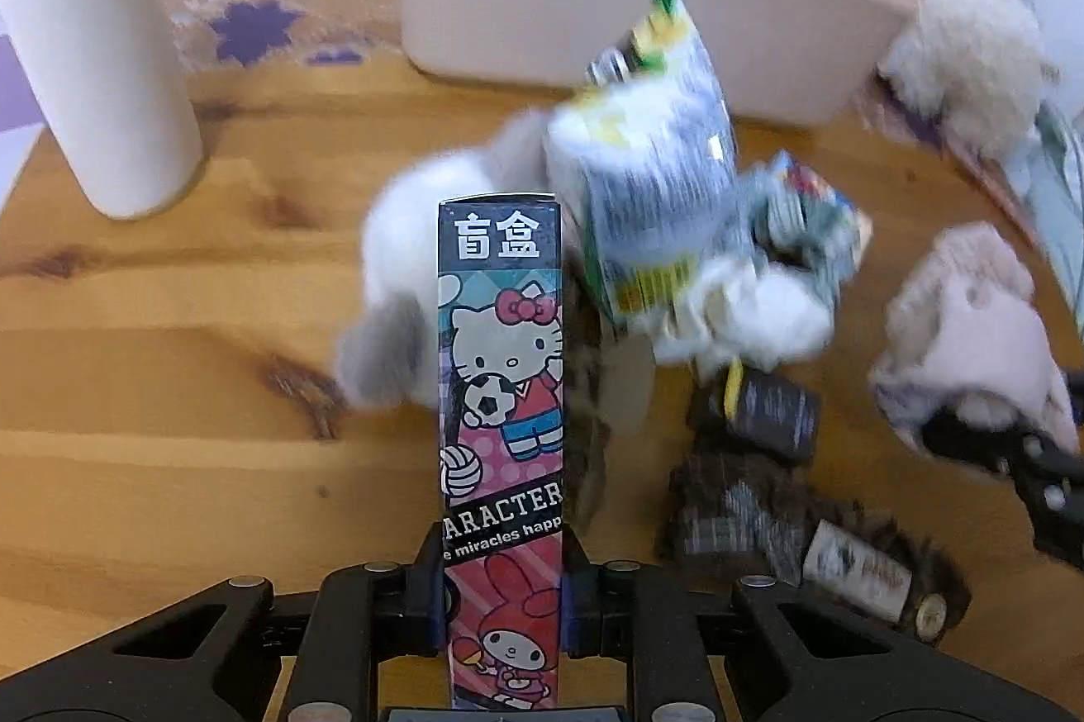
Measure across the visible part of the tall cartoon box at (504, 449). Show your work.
Actual size ≈ 2.2 cm
Edges: (439, 450), (563, 449)
Apparent size = √((563 - 439)² + (450 - 449)²) = 124 px
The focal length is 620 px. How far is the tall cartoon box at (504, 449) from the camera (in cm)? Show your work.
Depth = focal length × actual size / apparent size = 620 × 2.2 / 124 = 11.0 cm
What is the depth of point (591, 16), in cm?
25.0
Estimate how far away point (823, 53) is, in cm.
26.5
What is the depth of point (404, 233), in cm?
19.5
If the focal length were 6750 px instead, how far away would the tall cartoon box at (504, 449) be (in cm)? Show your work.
Depth = focal length × actual size / apparent size = 6750 × 2.2 / 124 = 119.8 cm
